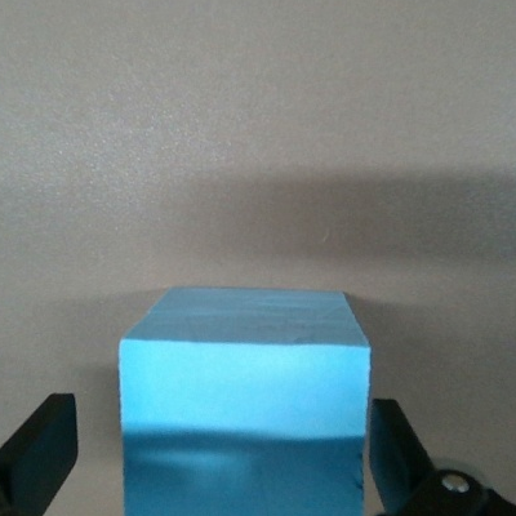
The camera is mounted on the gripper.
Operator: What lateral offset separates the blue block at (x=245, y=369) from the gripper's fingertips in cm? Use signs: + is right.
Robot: +0.8
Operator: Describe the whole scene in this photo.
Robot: A light blue block sits on a plain greyish-beige surface, between the two black jaws of a gripper. Light falls across the upper part of the block's front face while the lower part is in shadow. Soft shadows also stretch across the surface behind it.
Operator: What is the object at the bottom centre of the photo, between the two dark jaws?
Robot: A blue block
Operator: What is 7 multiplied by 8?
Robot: 56
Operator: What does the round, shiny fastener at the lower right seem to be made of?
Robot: Metal
